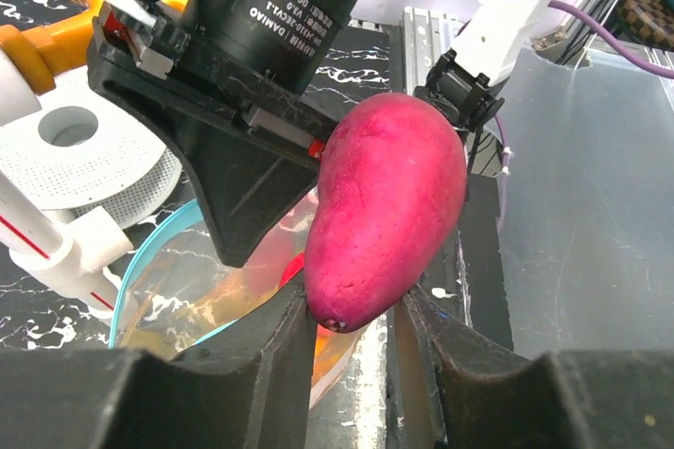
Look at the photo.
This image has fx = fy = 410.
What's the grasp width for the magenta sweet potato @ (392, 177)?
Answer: 0.040 meters
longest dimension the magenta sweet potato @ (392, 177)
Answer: 0.069 meters
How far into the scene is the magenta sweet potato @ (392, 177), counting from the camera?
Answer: 0.113 meters
